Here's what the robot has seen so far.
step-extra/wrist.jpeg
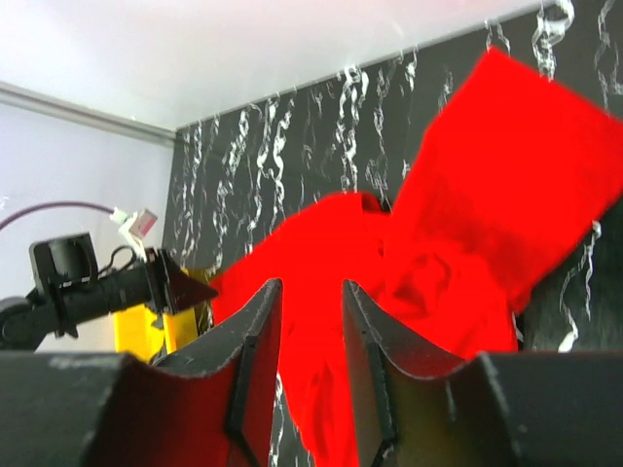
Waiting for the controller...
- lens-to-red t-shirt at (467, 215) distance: 33 centimeters
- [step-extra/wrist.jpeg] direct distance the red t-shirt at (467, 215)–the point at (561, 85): 12 centimeters
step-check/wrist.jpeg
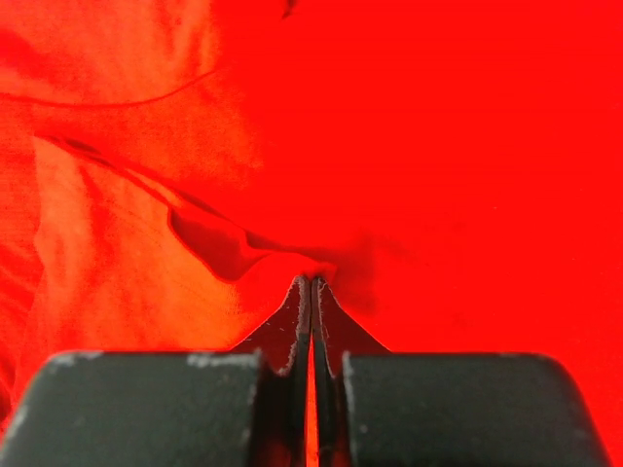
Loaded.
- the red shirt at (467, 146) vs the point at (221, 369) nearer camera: the point at (221, 369)
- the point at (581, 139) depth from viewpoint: 11 centimeters
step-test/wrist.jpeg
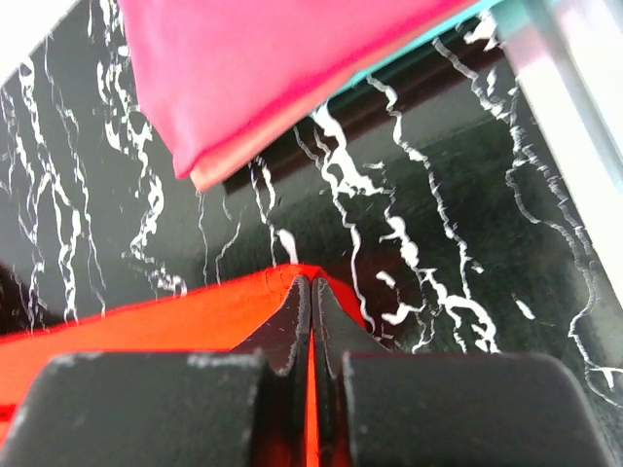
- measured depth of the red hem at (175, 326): 22 centimeters
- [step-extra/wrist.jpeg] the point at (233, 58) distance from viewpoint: 47 centimeters
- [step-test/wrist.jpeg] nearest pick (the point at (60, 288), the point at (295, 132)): the point at (295, 132)
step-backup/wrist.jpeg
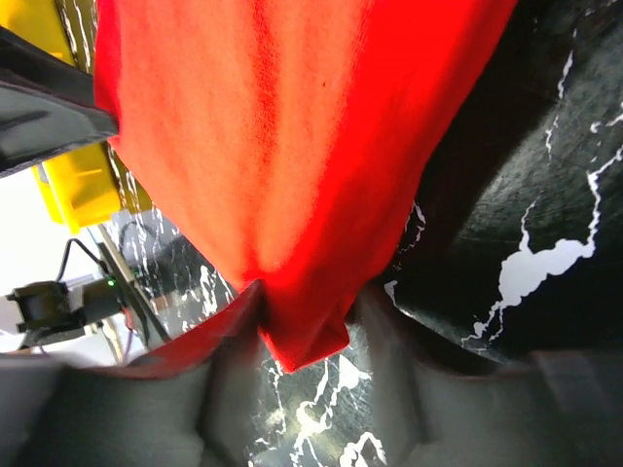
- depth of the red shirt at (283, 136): 12 centimeters
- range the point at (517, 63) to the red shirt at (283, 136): 7 centimeters
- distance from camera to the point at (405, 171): 10 centimeters
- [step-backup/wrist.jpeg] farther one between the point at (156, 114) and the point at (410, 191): the point at (156, 114)
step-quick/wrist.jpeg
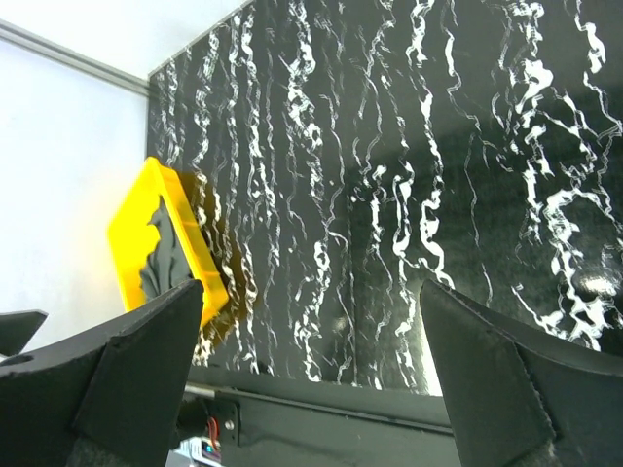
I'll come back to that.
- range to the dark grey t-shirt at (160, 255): 80 centimeters
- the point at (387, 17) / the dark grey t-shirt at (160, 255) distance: 61 centimeters
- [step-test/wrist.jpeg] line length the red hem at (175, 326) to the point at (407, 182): 16 centimeters
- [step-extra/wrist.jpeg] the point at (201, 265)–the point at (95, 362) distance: 68 centimeters
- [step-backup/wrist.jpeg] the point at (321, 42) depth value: 10 centimeters
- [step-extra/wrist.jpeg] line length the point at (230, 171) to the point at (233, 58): 21 centimeters
